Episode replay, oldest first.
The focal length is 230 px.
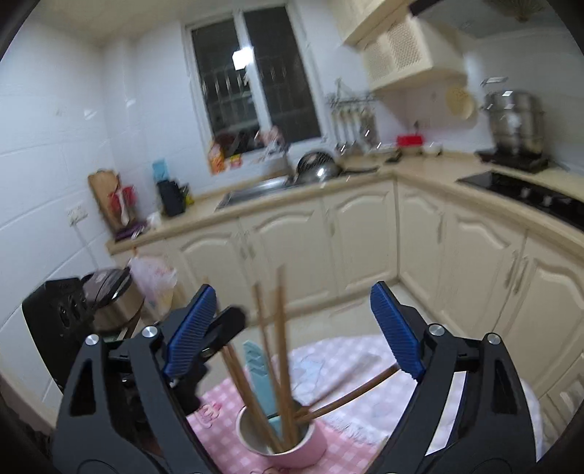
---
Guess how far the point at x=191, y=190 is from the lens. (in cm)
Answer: 154 cm
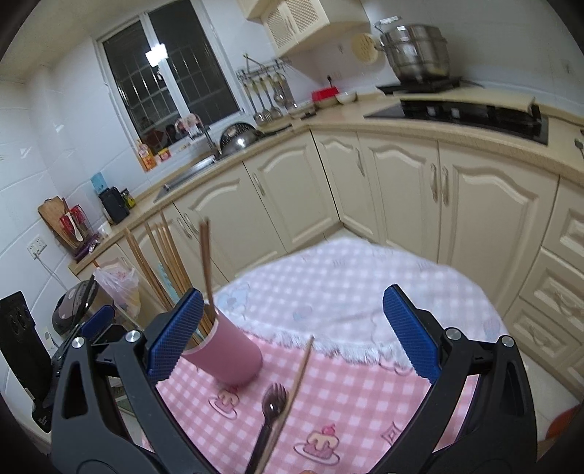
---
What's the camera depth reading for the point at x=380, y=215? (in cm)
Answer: 109 cm
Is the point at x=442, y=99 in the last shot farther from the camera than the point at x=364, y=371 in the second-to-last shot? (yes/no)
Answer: Yes
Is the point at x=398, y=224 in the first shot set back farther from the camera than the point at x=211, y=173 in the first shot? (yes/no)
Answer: No
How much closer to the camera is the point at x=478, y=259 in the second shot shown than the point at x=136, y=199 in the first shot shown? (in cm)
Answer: 67 cm
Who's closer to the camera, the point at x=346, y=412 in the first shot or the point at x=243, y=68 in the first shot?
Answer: The point at x=346, y=412 in the first shot
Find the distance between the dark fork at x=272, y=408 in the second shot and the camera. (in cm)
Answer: 21 cm
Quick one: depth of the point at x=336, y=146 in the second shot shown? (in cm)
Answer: 110 cm
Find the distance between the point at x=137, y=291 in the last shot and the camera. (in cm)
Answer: 103 cm
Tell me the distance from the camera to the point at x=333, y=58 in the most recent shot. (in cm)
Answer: 137 cm
